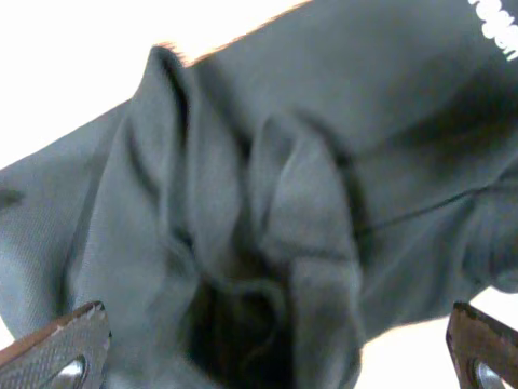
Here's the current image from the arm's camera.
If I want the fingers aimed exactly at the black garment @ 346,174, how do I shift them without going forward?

Right: 3.4 cm / up: 0.3 cm.

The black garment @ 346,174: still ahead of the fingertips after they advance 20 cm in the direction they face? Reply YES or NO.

NO.

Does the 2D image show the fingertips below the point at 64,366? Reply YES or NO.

NO.

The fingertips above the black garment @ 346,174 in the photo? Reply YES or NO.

NO.

